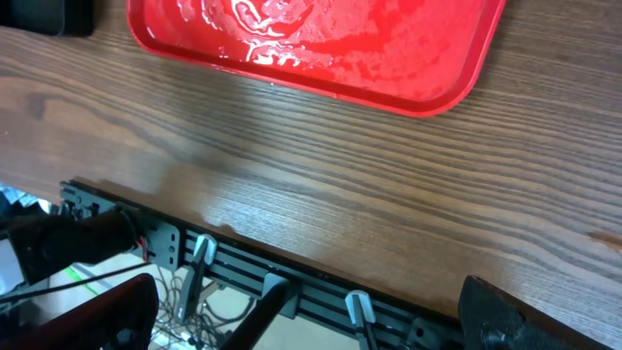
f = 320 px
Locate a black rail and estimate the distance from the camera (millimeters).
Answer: (x=325, y=302), 374 mm
